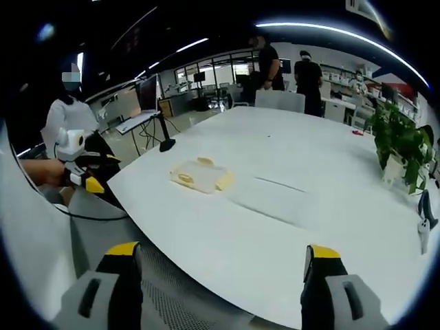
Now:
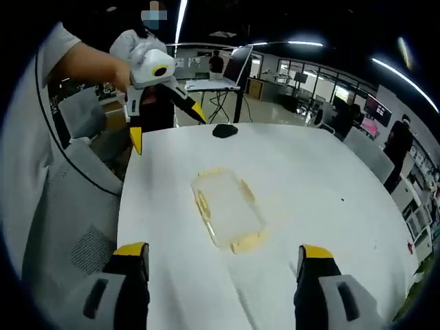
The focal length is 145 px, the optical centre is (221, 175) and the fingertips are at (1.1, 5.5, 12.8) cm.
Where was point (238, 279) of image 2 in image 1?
[238, 201]
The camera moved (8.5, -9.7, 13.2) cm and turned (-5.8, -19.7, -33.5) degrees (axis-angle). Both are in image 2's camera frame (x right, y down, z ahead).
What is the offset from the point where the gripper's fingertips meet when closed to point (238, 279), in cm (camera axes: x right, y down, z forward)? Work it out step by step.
Same point in image 1: (238, 201)
Lens distortion: too large to triangulate
Estimated depth ≈ 18.5 cm
Right of the camera ≈ 2.7 cm
Down from the camera ≈ 16.3 cm
Offset = (right, down, depth) - fingertips = (2.7, 16.3, 18.5) - (1.1, 5.5, 12.8) = (1.6, 10.8, 5.7) cm
Between the fingers? no
